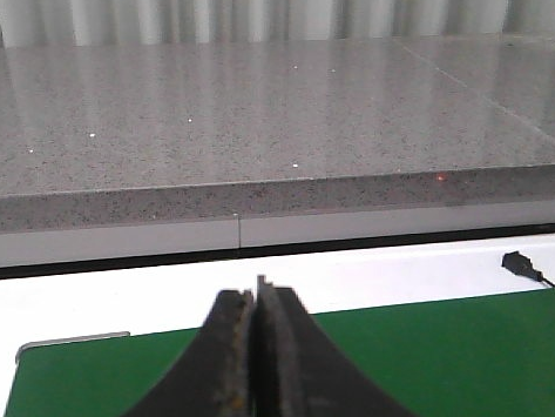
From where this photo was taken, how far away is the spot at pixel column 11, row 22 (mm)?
1021 millimeters
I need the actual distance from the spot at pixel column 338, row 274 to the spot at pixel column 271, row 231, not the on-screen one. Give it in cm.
8.5 centimeters
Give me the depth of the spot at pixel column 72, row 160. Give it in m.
0.622 meters
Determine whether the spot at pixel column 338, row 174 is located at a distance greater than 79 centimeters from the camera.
No
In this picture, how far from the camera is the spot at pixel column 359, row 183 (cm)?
60.7 centimeters
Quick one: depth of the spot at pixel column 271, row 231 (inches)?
24.9 inches
